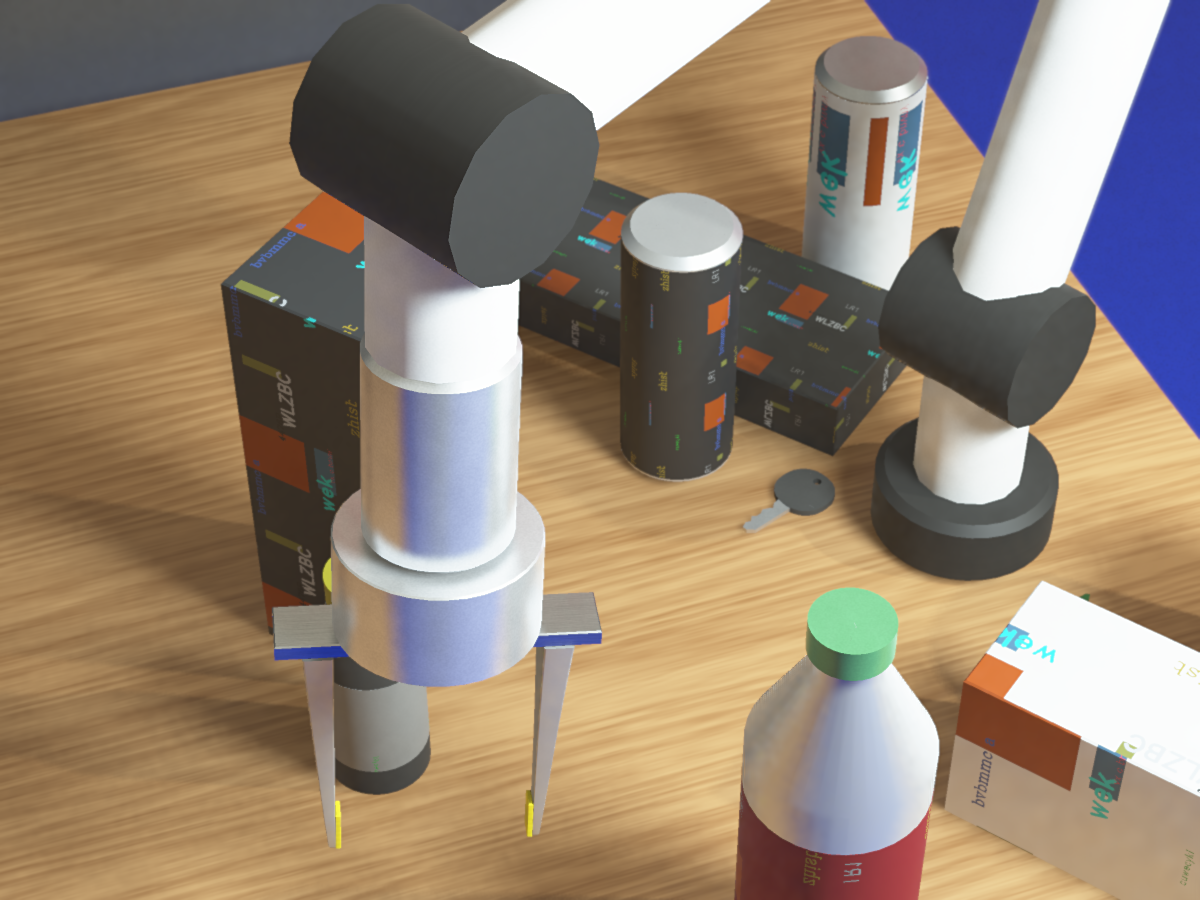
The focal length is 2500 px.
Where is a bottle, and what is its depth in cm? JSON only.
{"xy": [837, 766], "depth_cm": 83.8}
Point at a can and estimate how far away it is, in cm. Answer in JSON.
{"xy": [679, 335], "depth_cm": 109.6}
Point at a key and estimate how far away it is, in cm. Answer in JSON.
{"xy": [795, 497], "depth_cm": 115.1}
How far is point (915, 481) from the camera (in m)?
1.11
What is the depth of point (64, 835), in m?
1.01
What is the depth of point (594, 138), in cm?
74.3
